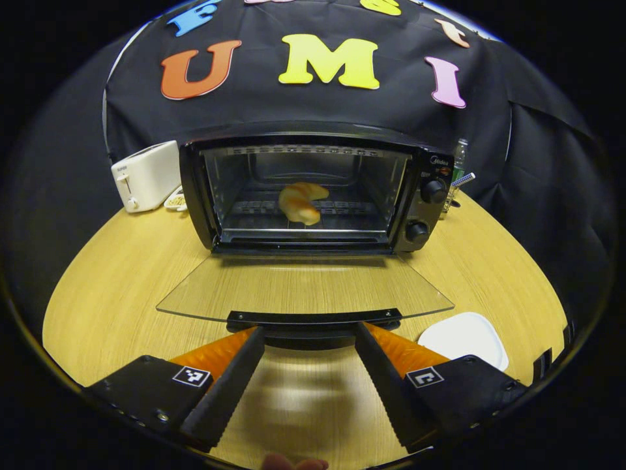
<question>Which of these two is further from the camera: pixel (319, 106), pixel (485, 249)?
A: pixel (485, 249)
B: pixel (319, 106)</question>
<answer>B</answer>
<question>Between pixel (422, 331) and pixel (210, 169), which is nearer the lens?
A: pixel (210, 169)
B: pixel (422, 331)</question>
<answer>B</answer>
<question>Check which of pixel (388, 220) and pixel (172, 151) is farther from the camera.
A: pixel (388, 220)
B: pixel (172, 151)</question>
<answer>B</answer>
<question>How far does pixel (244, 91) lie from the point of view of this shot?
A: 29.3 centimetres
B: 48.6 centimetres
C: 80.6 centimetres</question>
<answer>B</answer>
